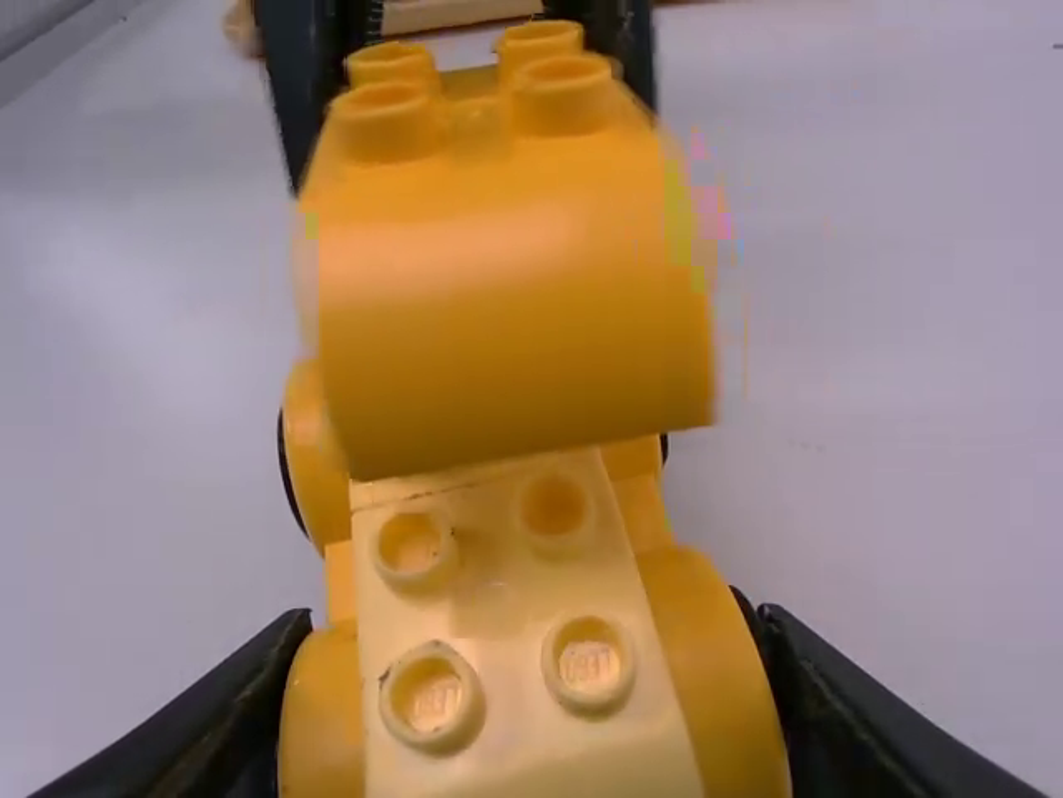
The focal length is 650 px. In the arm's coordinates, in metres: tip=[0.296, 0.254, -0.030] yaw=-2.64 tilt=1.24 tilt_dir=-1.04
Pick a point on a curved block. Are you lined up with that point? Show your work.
Curved block: at (507, 318)
Where the gripper would land if it went straight down: (538, 645)
Gap right in the picture ≈ 0.004 m
Gap up in the picture ≈ 0.000 m
Picture right, in the arm's axes = (cos(yaw), sin(yaw)) = (cos(-2.64), sin(-2.64)) = (-0.877, -0.481)
Picture up, in the arm's axes = (-sin(yaw), cos(yaw)) = (0.481, -0.877)
Move = gap right × picture right + gap up × picture up = 0.004 × (-0.877, -0.481) + 0.000 × (0.481, -0.877) = (-0.004, -0.002) m
New position = tip + move = (0.296, 0.254) + (-0.004, -0.002) = (0.292, 0.252) m
Distance to move = √((-0.004)² + (-0.002)²) = 0.004 m
Lined up (within 0.02 m)? 0.004 < 0.02, so yes
